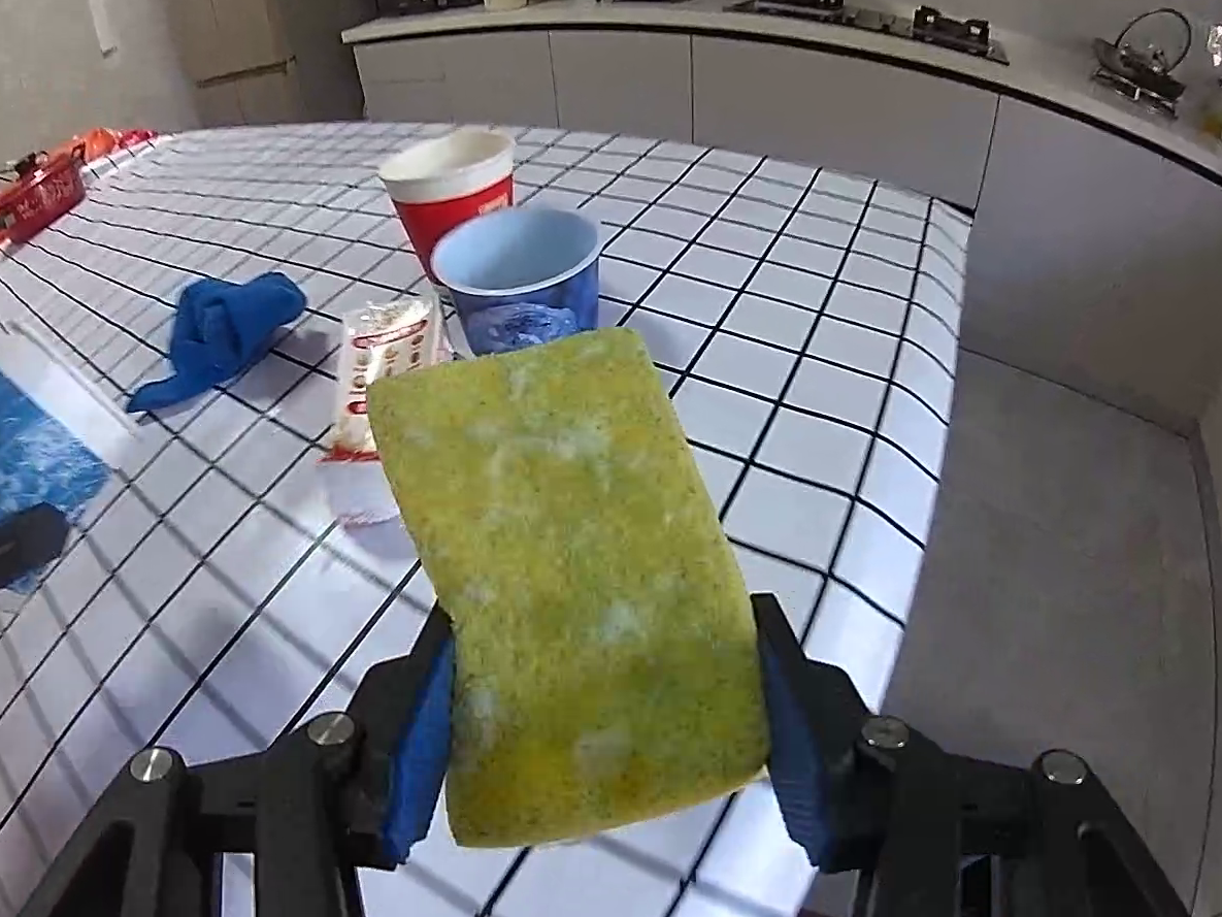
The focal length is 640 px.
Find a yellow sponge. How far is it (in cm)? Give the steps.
Position in the image: (583, 568)
Endpoints: (447, 611), (733, 555)
Size in the image = √((733 − 447)² + (611 − 555)²) = 291 px
Actual size ≈ 5.3 cm
Depth = focal length × actual size ÷ size in the image = 640 × 5.3 ÷ 291 = 11.7 cm
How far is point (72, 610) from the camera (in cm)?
21.6
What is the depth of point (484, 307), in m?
0.27
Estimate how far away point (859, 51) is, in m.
1.19
